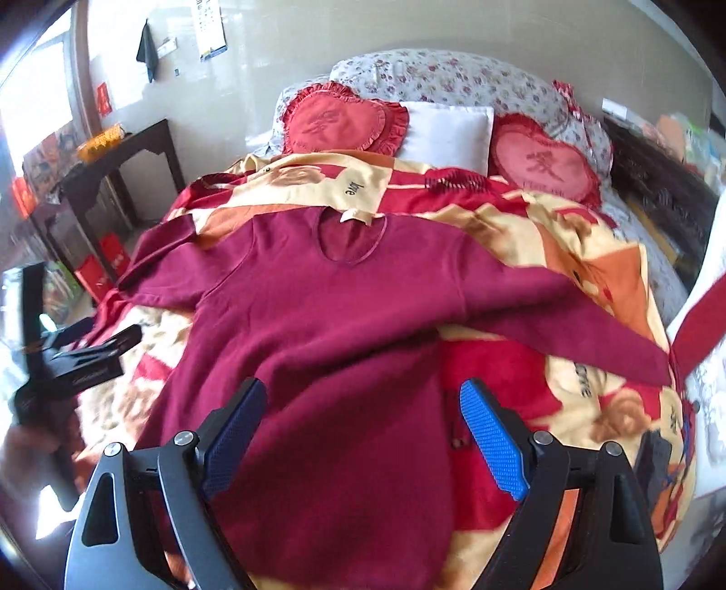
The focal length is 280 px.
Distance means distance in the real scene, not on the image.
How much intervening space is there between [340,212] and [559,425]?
0.41 metres

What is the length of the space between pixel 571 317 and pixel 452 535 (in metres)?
0.29

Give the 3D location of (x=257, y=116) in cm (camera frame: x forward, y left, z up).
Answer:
(114.5, 55.8, 99.0)

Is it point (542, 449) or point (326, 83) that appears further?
point (326, 83)

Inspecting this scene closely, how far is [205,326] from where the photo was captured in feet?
1.07

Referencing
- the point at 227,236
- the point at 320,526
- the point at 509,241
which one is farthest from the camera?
the point at 227,236

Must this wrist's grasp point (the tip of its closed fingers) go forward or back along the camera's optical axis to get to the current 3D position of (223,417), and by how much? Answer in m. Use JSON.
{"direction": "back", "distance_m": 0.050}

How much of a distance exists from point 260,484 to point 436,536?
0.531 ft

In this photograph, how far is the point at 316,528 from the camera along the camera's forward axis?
0.18 m

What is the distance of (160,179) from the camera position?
1.48 meters

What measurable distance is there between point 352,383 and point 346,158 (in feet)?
1.63

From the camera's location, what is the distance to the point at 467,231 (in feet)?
1.20

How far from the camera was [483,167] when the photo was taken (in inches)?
29.01

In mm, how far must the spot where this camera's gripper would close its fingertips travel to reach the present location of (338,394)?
143

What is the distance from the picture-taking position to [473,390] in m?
0.10

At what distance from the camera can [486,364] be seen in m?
0.28

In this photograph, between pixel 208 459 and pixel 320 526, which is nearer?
pixel 208 459

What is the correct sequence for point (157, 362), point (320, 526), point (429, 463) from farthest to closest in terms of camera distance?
1. point (157, 362)
2. point (429, 463)
3. point (320, 526)

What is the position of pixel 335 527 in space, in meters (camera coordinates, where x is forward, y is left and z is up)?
(0.182, 0.024, -0.190)

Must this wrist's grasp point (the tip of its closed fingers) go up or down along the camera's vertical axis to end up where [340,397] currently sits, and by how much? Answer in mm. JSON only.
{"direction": "down", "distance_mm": 52}

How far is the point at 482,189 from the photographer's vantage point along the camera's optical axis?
18.59 inches

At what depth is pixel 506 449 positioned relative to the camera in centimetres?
6.9

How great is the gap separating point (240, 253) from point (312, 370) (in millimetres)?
241

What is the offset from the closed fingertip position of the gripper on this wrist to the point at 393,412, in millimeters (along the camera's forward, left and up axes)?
(123, -27, -65)

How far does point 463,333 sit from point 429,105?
2.606 feet

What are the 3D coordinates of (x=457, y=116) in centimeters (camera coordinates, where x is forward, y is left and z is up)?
(68.8, -29.0, 58.3)

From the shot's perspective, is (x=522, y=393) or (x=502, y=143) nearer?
(x=522, y=393)
